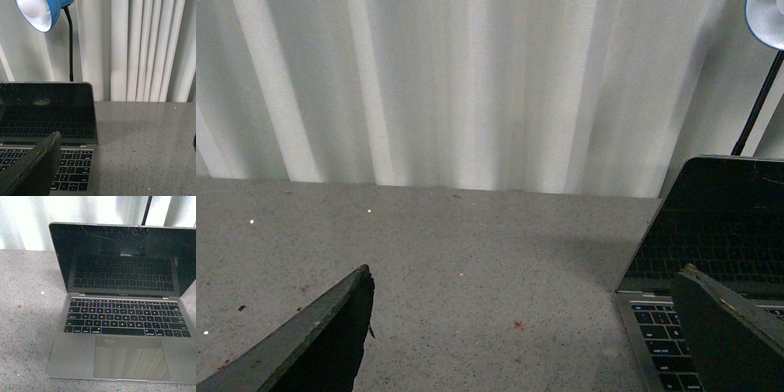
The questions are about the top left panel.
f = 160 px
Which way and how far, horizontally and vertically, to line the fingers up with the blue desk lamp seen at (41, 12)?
16.4 centimetres to the left, 5.8 centimetres up
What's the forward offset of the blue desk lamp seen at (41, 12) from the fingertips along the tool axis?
roughly 33.2 centimetres
